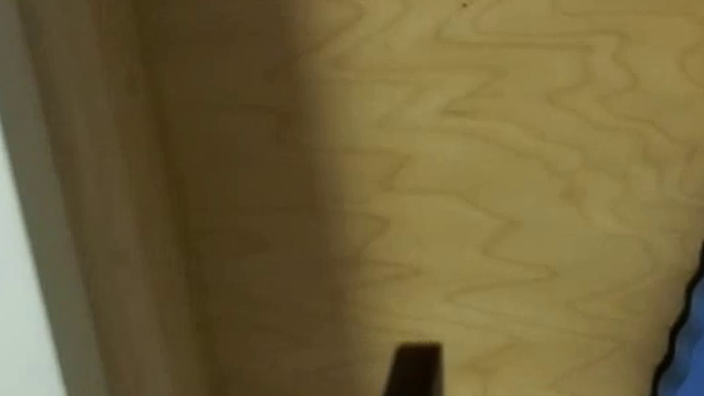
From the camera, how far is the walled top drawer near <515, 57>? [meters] Somewhere near 0.311 m.
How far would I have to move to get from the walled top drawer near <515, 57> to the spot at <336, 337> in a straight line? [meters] Roughly 0.107 m in a straight line.
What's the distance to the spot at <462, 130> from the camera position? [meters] I'd say 0.312 m.
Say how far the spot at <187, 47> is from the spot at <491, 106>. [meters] I get 0.093 m.
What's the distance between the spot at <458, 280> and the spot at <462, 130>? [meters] Best guess: 0.049 m.
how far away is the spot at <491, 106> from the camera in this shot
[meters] It's roughly 0.312 m from the lens.
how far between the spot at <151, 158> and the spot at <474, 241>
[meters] Somewhere around 0.102 m.
